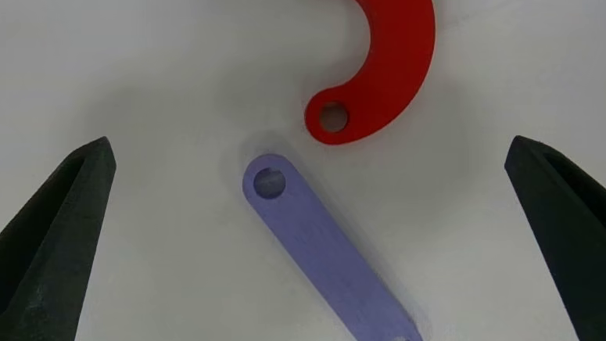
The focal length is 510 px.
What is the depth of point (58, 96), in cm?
16.4
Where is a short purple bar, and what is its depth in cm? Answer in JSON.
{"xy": [333, 262], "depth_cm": 16.3}
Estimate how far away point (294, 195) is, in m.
0.160
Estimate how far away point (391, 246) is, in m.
0.170
